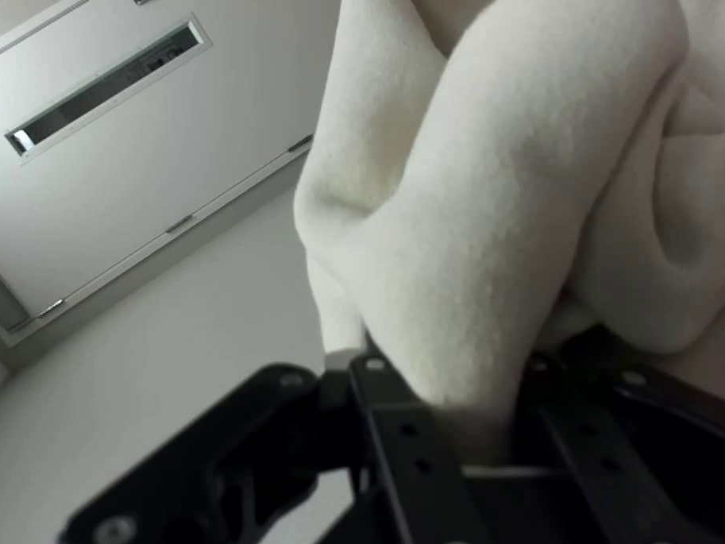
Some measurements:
which farther the shirt seen at (490,193) or the surface at (273,94) ... the surface at (273,94)
the surface at (560,130) distance from viewpoint ... 0.12 m
the shirt seen at (490,193) / the surface at (86,165) distance ... 2.64 m
